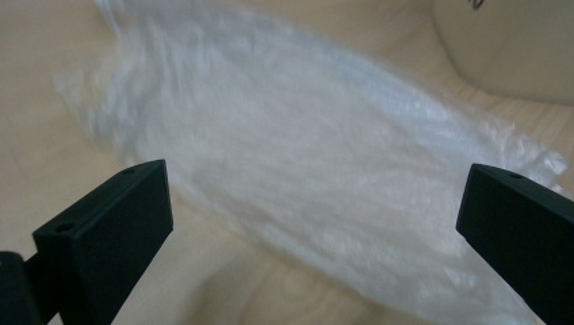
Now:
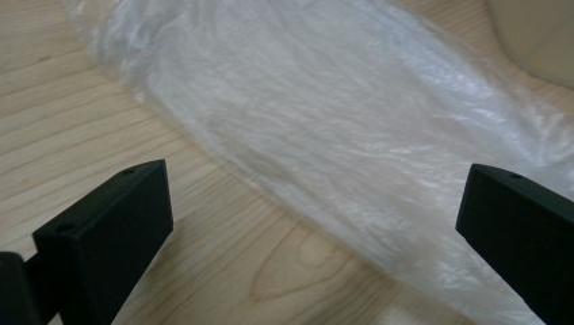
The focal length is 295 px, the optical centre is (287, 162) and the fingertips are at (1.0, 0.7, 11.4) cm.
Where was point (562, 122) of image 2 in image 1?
[515, 133]
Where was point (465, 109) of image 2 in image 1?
[426, 133]
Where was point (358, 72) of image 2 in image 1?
[324, 115]
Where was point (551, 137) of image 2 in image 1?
[509, 148]
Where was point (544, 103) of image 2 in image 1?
[496, 118]
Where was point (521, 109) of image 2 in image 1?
[477, 126]
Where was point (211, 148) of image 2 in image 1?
[197, 202]
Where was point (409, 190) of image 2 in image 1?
[380, 216]
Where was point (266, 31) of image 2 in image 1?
[239, 93]
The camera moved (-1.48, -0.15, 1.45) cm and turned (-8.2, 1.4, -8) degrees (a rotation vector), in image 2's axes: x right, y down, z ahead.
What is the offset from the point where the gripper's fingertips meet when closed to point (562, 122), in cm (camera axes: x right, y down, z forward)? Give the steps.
Same point in image 1: (515, 133)
Lens distortion: small
Without the rotation = (515, 133) rotated by (8.2, -1.4, 8) degrees = (512, 122)
Shift in x = 512 - 562 = -50 px
Pixels from centre = 512 - 287 = 225 px
Depth = (focal length × move right - pixels from centre × move ahead) / shift = (295 × (-1.48) - 225 × 1.45) / (-50) = (-436.6 - 326.25) / (-50) = -762.85 / (-50) = 15.3 cm
Right of the camera = (x - centre x) × depth / focal length = (562 - 287) × 15.3 / 295 = 14.3 cm
Down from the camera = (y - centre y) × depth / focal length = (122 - 162) × 15.3 / 295 = -2.1 cm
From the fingertips = (right, down, depth) - fingertips = (14.3, -2.1, 15.3) - (1.0, 0.7, 11.4) = (13.3, -2.8, 3.9) cm
Between the fingers? no
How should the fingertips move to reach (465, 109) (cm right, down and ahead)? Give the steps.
Same point in image 1: (426, 133)
Lens distortion: small
Without the rotation = (426, 133) rotated by (8.2, -1.4, 8) degrees = (426, 110)
Shift in x = 426 - 465 = -39 px
Pixels from centre = 426 - 287 = 139 px
Depth = (focal length × move right - pixels from centre × move ahead) / shift = (295 × (-1.48) - 139 × 1.45) / (-39) = (-436.6 - 201.55) / (-39) = -638.15 / (-39) = 16.4 cm
Right of the camera = (x - centre x) × depth / focal length = (465 - 287) × 16.4 / 295 = 9.9 cm
Down from the camera = (y - centre y) × depth / focal length = (109 - 162) × 16.4 / 295 = -2.9 cm
From the fingertips = (right, down, depth) - fingertips = (9.9, -2.9, 16.4) - (1.0, 0.7, 11.4) = (8.9, -3.6, 5.0) cm
Between the fingers? no
